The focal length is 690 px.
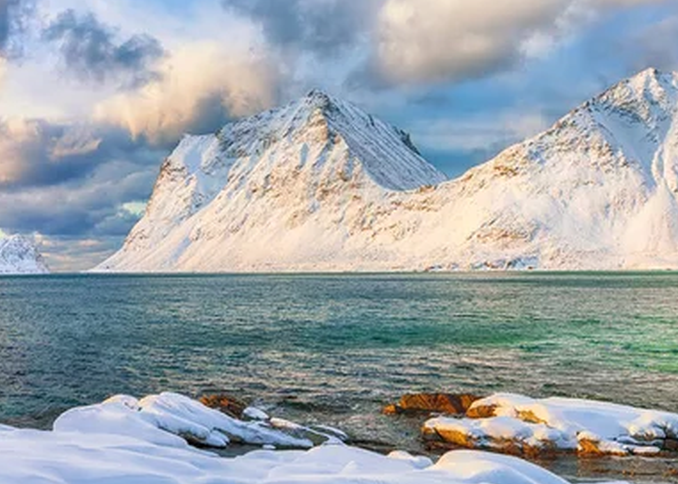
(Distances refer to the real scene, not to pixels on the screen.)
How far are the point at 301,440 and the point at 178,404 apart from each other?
3.77 m

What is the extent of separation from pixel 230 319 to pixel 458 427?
155ft

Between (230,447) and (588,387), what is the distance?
16.1 meters

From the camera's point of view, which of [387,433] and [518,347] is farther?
[518,347]

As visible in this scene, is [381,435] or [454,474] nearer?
[454,474]

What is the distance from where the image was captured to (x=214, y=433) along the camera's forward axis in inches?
720

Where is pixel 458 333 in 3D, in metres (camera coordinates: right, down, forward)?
(8.41, 6.48, 47.74)

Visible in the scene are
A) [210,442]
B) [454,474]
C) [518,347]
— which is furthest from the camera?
[518,347]

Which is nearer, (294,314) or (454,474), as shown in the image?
(454,474)

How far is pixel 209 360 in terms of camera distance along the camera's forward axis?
124ft

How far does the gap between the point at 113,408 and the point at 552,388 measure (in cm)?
1735

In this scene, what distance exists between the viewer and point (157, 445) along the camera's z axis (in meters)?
13.8

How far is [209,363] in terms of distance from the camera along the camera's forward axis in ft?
120

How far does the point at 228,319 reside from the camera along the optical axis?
2538 inches

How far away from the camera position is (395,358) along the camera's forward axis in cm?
3605

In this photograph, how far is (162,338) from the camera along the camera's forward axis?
48.5 meters

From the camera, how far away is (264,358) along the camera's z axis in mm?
37423

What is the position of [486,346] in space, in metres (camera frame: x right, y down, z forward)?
(8.85, 6.26, 40.45)

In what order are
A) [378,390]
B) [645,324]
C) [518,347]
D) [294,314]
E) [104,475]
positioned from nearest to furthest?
[104,475], [378,390], [518,347], [645,324], [294,314]

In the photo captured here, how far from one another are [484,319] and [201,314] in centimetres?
2976

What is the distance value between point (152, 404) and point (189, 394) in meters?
9.15

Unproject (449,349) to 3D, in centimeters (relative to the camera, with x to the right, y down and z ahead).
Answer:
(642, 628, 3939)

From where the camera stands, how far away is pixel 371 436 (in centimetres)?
2003
